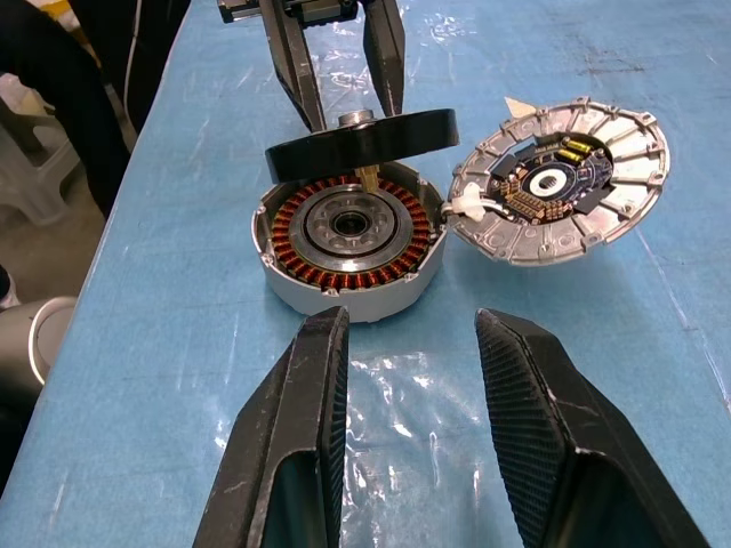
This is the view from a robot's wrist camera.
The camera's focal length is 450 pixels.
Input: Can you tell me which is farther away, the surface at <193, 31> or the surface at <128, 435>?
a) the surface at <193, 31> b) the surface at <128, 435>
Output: a
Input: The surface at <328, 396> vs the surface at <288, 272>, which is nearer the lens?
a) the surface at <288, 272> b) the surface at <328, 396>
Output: b
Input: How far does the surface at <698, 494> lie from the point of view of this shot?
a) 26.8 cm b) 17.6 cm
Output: b
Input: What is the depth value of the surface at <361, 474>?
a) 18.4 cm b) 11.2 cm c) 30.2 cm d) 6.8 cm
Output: a
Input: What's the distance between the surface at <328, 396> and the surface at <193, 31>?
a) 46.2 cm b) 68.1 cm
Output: a
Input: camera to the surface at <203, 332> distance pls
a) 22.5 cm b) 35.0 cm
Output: a
